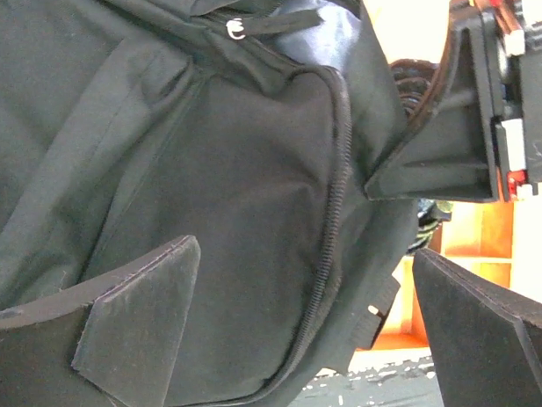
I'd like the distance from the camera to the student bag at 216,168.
9.8in

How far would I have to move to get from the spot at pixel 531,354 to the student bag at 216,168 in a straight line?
8.1in

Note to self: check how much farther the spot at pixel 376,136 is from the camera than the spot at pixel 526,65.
3.0in

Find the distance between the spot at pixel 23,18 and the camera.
10.1in

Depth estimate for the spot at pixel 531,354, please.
2.7in

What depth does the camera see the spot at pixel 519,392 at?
2.8in

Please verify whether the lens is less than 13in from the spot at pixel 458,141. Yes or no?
Yes

